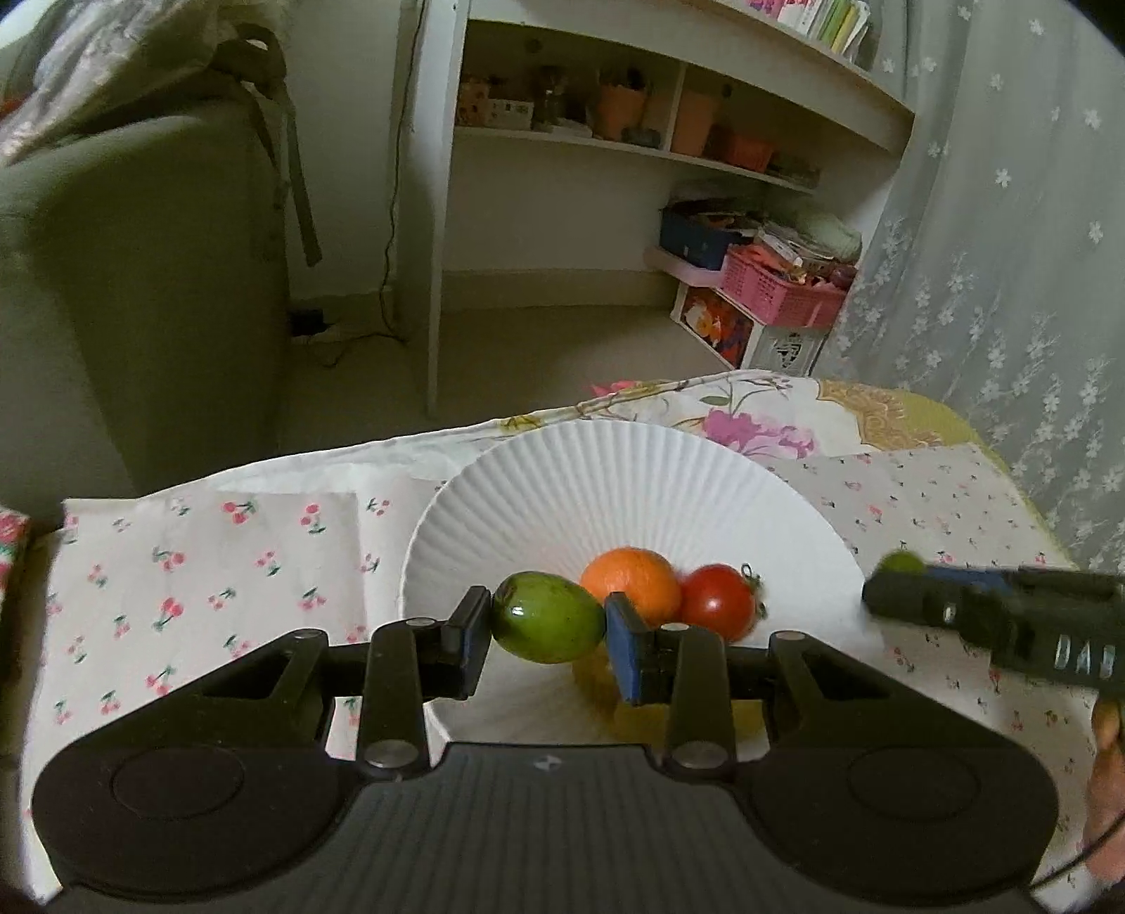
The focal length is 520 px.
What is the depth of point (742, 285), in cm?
104.3
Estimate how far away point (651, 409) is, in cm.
37.2
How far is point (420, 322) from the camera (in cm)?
79.8
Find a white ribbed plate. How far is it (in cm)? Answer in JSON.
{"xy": [553, 496], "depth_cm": 25.3}
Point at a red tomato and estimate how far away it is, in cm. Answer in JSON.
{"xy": [721, 597], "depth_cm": 21.1}
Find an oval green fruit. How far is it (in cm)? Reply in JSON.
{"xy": [545, 620], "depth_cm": 13.7}
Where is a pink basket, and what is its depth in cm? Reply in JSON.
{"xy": [779, 303], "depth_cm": 96.9}
